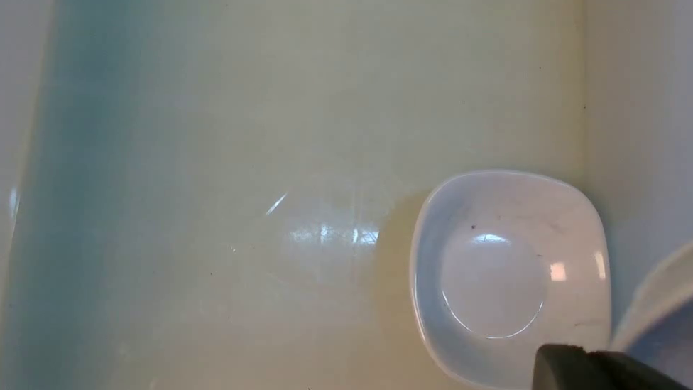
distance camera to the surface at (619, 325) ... 367mm
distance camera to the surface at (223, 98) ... 359mm
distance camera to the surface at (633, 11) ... 388mm
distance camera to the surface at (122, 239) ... 332mm
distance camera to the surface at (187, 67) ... 356mm
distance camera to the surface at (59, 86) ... 337mm
